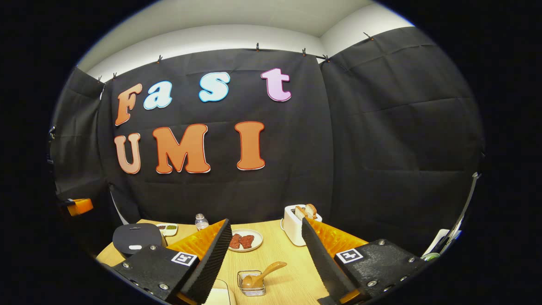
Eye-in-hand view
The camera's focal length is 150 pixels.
Q: What's the distance to the spot at (208, 130) from the camera position in centimeters? Number only.
A: 76.6
Q: How big is the depth gap between the spot at (238, 91) and the spot at (370, 131) in centimeters? Number only.
A: 11.2
Q: What's the distance to the spot at (345, 79) from the camera position in centimeters? Number only.
A: 81.3
Q: How far would I have to move to get from the spot at (296, 83) to the spot at (370, 131) in a straight line in centimeters? Number only.
A: 57.9
Q: Estimate the distance between the camera and the spot at (296, 83). Answer in centimeters. Number only.
A: 88.0
Q: Estimate how far the spot at (238, 91) lies from the spot at (218, 57) in the physical scene. Answer in centimeters. Number only.
A: 37.7
Q: distance between the spot at (345, 79) and the spot at (240, 204) in centimeters? Number only.
A: 116.9
Q: Estimate depth: the spot at (240, 204). Answer in centimeters. Number only.
A: 82.6
